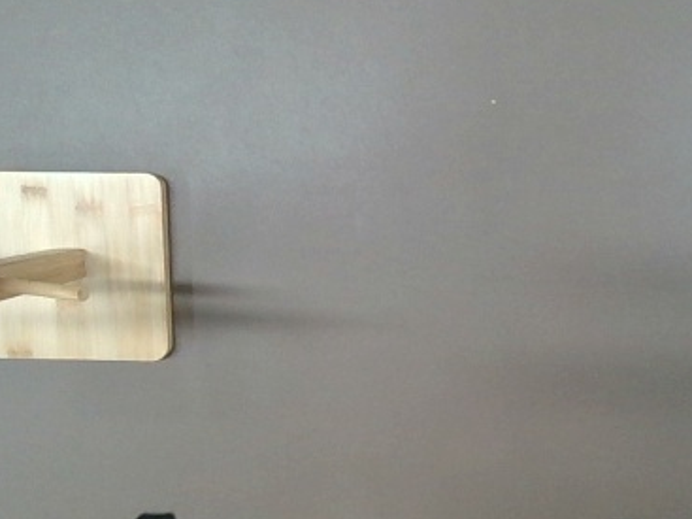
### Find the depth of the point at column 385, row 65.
60.6 centimetres

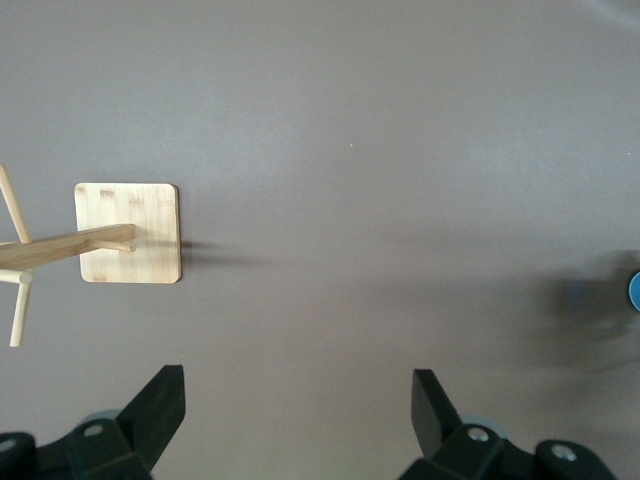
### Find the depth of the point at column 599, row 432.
66.6 centimetres

